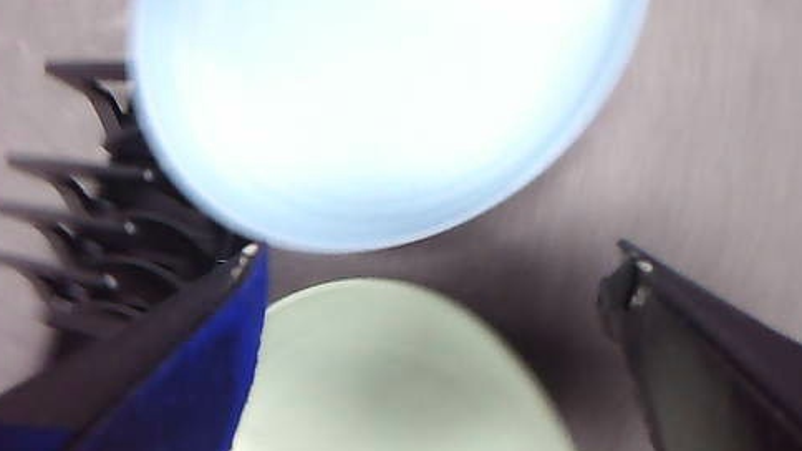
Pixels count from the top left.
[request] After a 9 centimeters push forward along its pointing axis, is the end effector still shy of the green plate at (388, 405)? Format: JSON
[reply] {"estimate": true}
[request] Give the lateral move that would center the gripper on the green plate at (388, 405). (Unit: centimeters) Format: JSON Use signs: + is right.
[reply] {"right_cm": -2.3}
